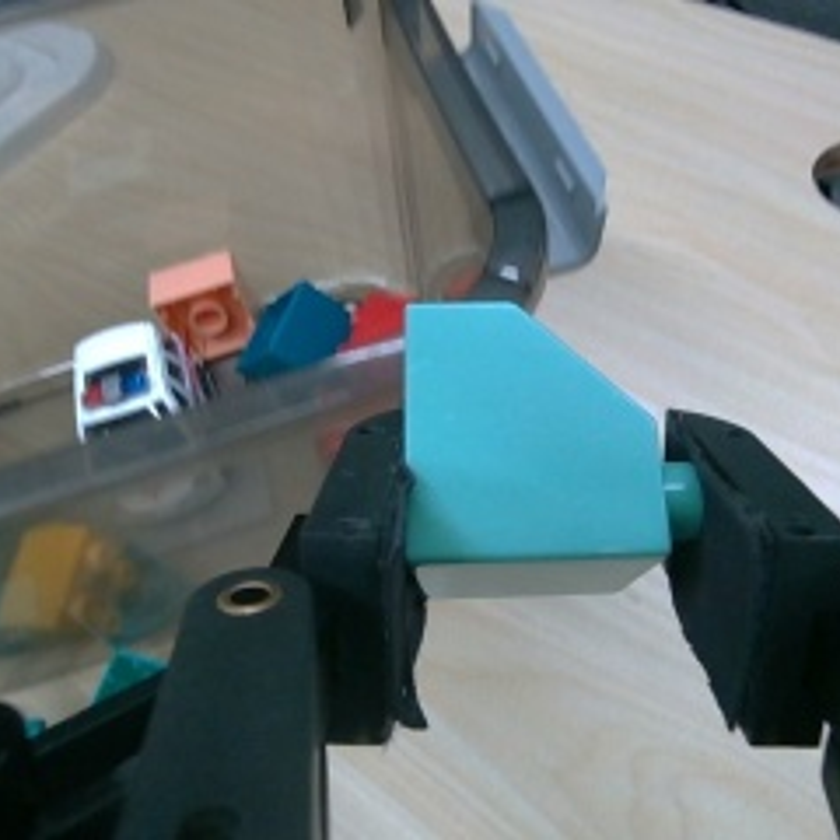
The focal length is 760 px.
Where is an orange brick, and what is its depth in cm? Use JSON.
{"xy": [201, 302], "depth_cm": 28.2}
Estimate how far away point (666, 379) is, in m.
0.283
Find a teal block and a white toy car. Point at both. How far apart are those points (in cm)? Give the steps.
Teal block: at (526, 460), depth ≈ 8.7 cm
White toy car: at (127, 372), depth ≈ 25.0 cm
Difference in the image plane ≈ 12.3 cm
Depth difference = 25.0 - 8.7 = 16.3 cm
Distance = sqrt(difference in the image plane^2 + depth difference^2) = sqrt(12.3^2 + 16.3^2) = 20.4 cm
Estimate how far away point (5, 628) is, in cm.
19.3
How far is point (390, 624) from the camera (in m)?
0.073
